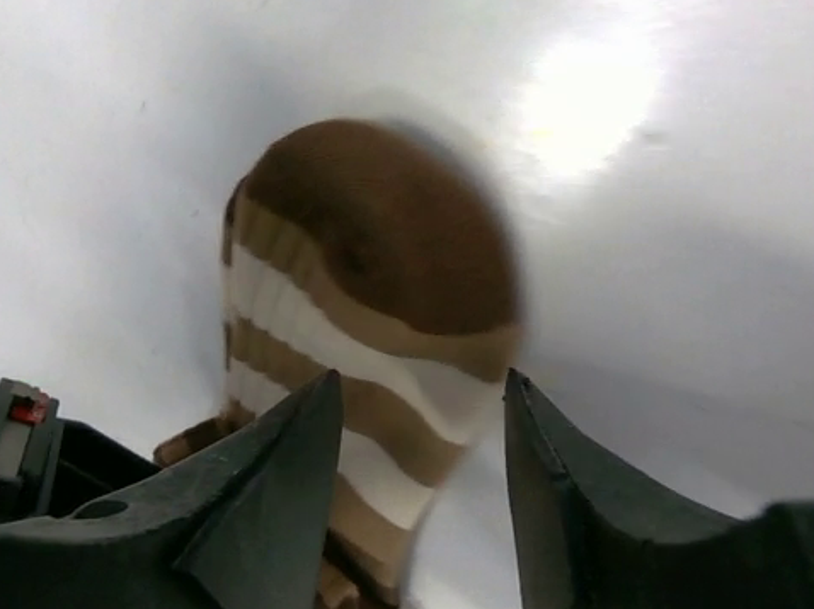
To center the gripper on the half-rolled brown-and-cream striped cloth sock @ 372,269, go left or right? left
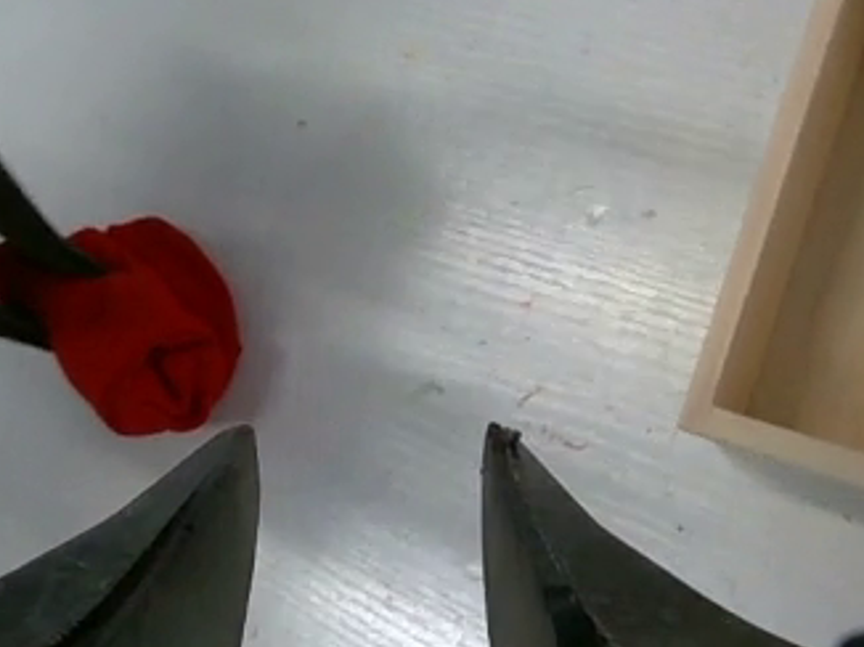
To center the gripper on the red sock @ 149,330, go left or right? left
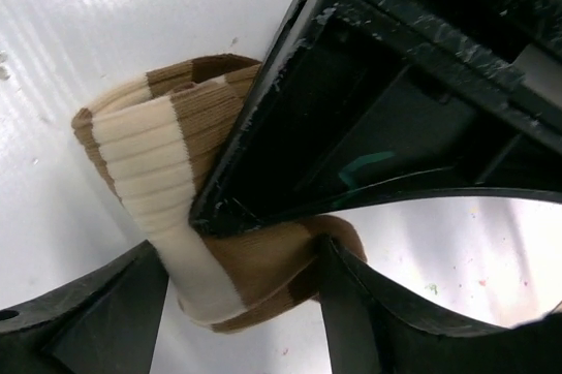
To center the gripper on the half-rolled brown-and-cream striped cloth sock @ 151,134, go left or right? left
